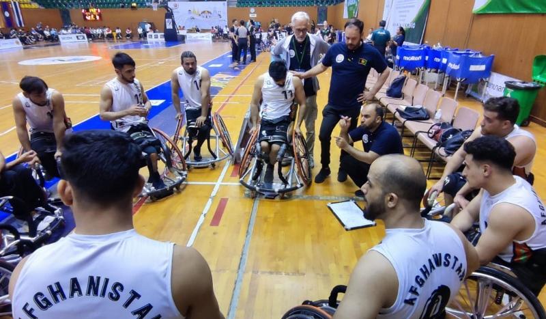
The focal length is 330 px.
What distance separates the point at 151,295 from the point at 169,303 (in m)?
0.06

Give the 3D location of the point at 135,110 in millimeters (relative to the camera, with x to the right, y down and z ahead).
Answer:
(-1454, -520, 3451)

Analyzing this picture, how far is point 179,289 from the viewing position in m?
0.94

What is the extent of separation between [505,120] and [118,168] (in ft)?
8.63

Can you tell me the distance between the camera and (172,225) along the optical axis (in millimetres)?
3143

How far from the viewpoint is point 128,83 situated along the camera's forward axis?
11.8ft

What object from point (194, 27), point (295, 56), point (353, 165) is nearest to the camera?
point (353, 165)

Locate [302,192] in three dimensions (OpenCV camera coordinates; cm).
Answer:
(33, 38, 375)

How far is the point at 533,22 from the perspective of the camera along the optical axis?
584 cm

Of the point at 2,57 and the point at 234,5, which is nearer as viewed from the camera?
the point at 2,57

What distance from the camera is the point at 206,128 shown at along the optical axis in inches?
169

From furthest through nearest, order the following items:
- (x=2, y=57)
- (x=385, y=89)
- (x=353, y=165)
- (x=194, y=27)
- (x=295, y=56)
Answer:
(x=194, y=27) > (x=2, y=57) > (x=385, y=89) > (x=295, y=56) > (x=353, y=165)

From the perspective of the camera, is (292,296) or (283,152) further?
(283,152)

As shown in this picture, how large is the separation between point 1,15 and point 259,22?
1809 cm

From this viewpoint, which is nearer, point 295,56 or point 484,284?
point 484,284

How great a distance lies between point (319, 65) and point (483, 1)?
588 centimetres

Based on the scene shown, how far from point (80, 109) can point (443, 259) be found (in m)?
7.68

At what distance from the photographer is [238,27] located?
41.7ft

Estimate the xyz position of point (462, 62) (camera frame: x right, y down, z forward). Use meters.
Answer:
(4.03, -2.06, 6.95)

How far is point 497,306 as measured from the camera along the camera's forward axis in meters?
2.20

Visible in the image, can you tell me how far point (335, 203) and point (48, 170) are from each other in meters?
3.17

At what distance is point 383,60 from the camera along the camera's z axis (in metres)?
3.68

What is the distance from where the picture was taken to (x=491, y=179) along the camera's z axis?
1807 millimetres
